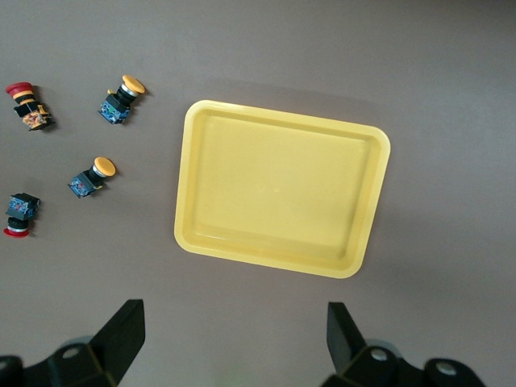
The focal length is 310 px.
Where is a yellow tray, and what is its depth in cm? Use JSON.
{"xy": [282, 189], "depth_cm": 55.0}
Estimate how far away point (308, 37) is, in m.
0.492
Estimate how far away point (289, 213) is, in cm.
55.9
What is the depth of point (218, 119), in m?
0.531
